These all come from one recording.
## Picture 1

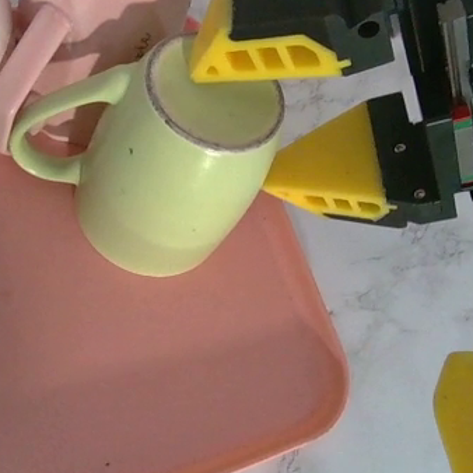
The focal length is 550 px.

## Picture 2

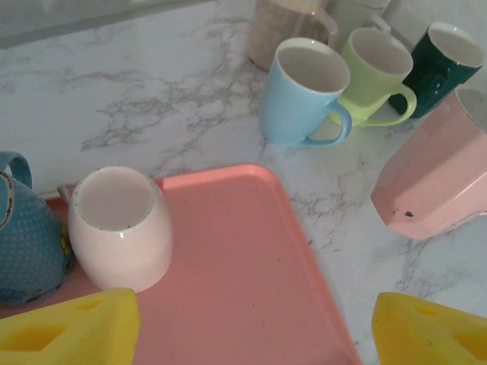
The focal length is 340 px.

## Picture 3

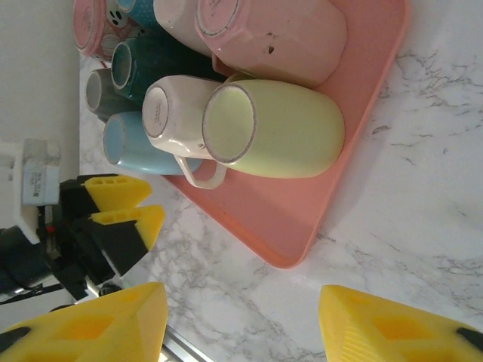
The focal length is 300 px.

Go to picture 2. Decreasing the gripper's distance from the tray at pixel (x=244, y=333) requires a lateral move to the left.
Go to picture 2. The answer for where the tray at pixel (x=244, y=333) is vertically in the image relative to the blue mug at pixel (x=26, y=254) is down.
